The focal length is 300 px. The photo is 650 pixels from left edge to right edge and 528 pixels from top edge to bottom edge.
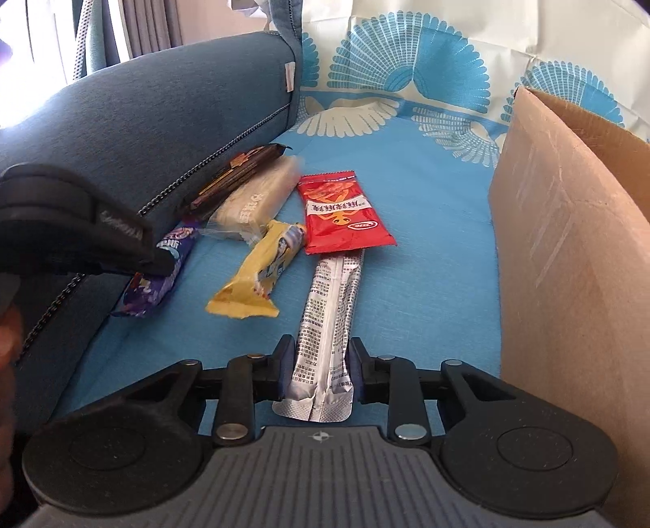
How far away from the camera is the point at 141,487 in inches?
1.45

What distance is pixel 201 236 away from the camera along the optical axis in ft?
0.861

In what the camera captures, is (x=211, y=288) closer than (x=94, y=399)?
No

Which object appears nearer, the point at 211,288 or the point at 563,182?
the point at 563,182

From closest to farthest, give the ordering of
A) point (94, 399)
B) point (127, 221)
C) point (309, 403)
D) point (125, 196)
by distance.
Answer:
point (127, 221) < point (309, 403) < point (94, 399) < point (125, 196)

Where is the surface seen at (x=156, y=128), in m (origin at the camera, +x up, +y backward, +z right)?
(0.128, -0.221, -0.147)

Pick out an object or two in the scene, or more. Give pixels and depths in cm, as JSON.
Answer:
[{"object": "red snack packet", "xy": [341, 211], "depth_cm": 25.1}, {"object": "cardboard box", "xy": [569, 252], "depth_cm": 10.8}, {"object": "blue sofa cushion", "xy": [163, 122], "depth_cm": 22.6}, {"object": "yellow snack bar", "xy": [256, 280], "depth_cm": 17.1}, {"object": "silver foil stick pack", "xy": [329, 321], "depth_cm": 15.5}, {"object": "blue patterned cloth", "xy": [427, 244], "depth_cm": 24.2}]

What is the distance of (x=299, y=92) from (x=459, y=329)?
0.465 metres

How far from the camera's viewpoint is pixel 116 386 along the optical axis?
0.157 metres

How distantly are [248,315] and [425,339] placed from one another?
4.30 inches

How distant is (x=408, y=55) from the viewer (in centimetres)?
37.7

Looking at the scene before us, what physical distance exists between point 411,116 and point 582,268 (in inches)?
16.49

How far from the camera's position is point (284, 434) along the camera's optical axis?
2.24 inches

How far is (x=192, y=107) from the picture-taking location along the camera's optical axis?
0.839 feet

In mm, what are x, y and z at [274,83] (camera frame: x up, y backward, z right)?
(282, -389, -69)

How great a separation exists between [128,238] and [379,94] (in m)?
0.453

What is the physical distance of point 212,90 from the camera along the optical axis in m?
0.276

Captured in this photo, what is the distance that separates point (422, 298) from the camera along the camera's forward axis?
20.4 cm
